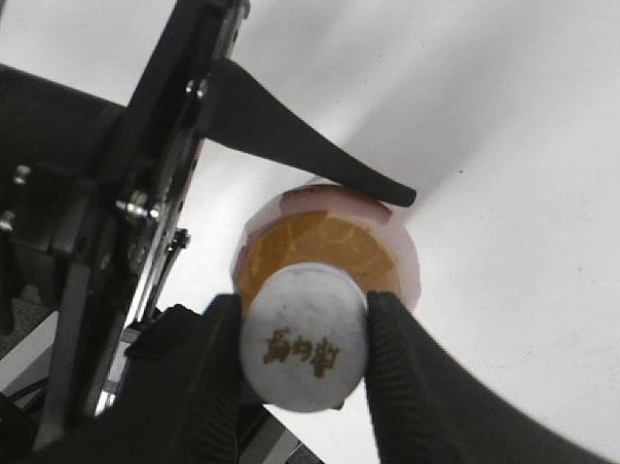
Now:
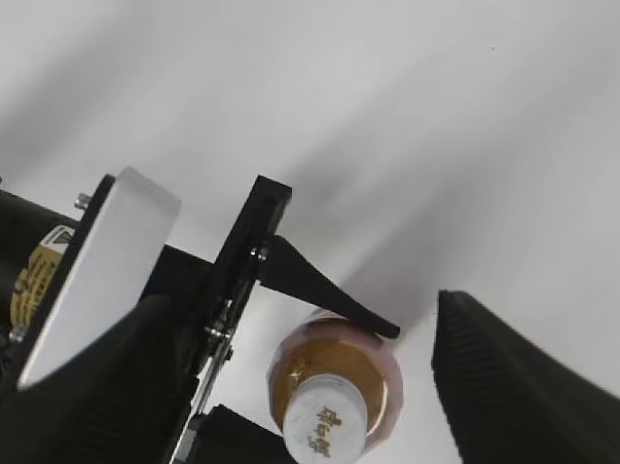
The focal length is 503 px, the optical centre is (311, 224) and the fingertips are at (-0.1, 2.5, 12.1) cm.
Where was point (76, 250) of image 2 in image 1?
out of view
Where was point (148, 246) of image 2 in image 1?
out of view
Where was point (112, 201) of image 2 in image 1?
out of view
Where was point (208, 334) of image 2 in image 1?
[123, 211]
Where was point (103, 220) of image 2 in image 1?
out of view
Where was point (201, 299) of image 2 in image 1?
[105, 157]
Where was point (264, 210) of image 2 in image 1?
[205, 26]
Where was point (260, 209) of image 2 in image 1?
[198, 25]
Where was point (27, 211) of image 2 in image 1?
out of view
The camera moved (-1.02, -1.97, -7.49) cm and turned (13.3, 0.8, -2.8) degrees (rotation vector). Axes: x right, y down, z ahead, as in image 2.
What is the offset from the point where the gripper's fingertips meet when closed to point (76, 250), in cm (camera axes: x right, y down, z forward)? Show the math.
Match in image 1: out of view, so can't triangulate
Depth ≈ 15.3 cm
Right of the camera = (x - centre x) × depth / focal length = (76 - 311) × 15.3 / 503 = -7.1 cm
Down from the camera = (y - centre y) × depth / focal length = (250 - 224) × 15.3 / 503 = 0.8 cm
From the fingertips = (right, down, depth) - fingertips = (-7.1, 0.8, 15.3) - (-0.1, 2.5, 12.1) = (-7.0, -1.7, 3.2) cm
Between the fingers? no
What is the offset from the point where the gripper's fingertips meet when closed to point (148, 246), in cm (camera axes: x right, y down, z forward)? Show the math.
Match in image 1: out of view, so can't triangulate
Depth ≈ 15.8 cm
Right of the camera = (x - centre x) × depth / focal length = (148 - 311) × 15.8 / 503 = -5.1 cm
Down from the camera = (y - centre y) × depth / focal length = (246 - 224) × 15.8 / 503 = 0.7 cm
From the fingertips = (right, down, depth) - fingertips = (-5.1, 0.7, 15.8) - (-0.1, 2.5, 12.1) = (-5.0, -1.8, 3.7) cm
Between the fingers? no
